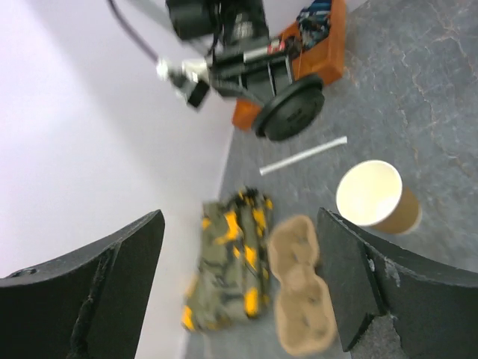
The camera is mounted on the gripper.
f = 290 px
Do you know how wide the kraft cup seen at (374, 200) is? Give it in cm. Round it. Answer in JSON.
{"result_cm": 8}
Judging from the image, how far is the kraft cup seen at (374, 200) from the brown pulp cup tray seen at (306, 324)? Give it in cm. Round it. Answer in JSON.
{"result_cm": 23}
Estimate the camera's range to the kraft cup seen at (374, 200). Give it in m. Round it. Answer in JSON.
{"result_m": 0.36}
